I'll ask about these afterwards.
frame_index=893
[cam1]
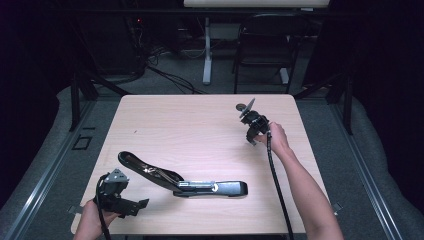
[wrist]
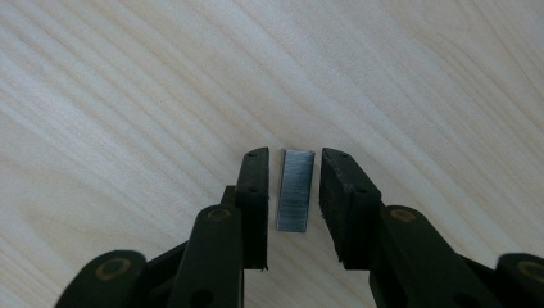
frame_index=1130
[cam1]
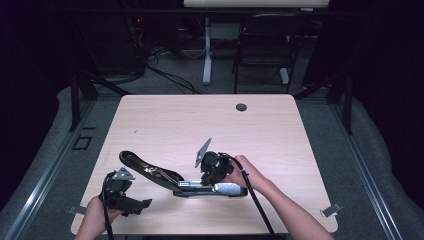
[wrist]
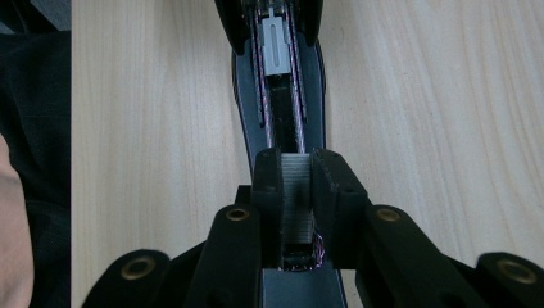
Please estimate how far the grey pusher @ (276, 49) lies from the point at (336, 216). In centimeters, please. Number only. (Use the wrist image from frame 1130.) 8.7
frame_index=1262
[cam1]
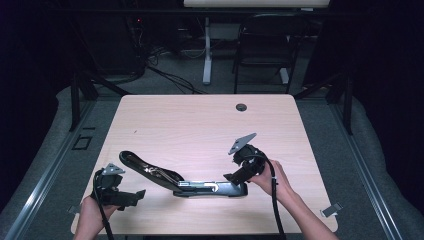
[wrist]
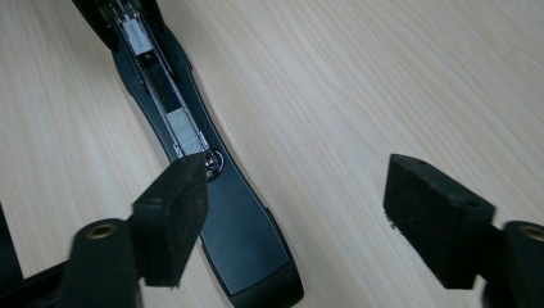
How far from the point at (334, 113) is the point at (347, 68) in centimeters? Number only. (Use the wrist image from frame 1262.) 4.6
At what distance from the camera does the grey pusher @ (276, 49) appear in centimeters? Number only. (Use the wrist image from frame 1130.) 13.1
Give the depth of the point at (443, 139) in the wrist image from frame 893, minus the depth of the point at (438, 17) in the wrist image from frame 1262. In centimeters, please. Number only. -13.7
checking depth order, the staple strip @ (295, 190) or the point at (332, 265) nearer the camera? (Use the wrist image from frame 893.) staple strip @ (295, 190)
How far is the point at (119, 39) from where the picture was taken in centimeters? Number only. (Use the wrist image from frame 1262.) 19.8
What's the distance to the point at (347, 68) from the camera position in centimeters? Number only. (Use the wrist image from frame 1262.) 24.2
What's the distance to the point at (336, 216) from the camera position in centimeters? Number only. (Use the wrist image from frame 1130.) 7.6
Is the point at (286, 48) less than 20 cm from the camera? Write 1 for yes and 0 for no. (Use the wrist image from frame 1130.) 1
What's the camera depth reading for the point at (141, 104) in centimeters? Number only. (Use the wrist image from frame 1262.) 20.5
